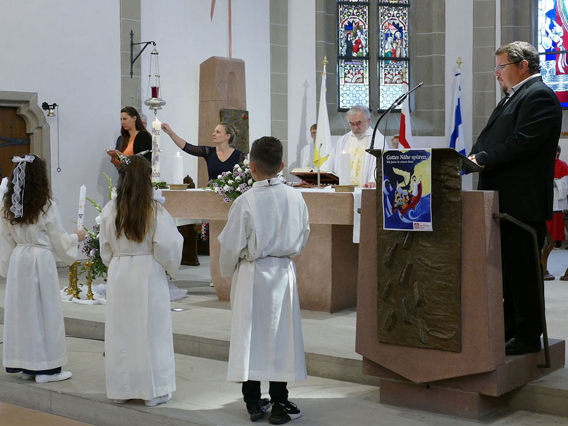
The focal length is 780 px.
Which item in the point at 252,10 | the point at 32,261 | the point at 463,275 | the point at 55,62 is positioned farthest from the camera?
the point at 252,10

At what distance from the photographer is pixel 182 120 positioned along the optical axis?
10883mm

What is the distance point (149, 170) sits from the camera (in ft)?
13.6

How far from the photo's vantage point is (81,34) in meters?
9.72

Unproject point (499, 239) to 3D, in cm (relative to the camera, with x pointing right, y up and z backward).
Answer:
(105, -13, -379)

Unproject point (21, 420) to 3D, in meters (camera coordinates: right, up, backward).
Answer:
(-1.52, -1.20, -4.48)

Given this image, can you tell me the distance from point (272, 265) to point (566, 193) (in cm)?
856

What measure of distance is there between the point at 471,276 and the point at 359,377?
1268 millimetres

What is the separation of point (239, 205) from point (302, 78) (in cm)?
873

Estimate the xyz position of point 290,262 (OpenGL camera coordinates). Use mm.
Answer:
(33, -256, -3980)

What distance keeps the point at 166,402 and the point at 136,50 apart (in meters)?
6.87

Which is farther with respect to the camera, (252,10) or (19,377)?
(252,10)

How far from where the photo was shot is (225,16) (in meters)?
11.5

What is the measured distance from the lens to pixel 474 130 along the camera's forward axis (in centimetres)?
1245

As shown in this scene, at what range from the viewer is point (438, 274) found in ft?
12.4

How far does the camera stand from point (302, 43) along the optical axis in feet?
40.4

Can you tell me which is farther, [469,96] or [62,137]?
[469,96]

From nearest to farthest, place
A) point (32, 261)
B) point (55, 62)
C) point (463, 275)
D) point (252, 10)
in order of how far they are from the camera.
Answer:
point (463, 275), point (32, 261), point (55, 62), point (252, 10)

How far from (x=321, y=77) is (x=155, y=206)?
8446 millimetres

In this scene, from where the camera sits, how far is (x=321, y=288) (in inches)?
252

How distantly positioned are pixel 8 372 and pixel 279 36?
8298mm

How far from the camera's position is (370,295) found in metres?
4.06

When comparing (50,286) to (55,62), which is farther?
(55,62)
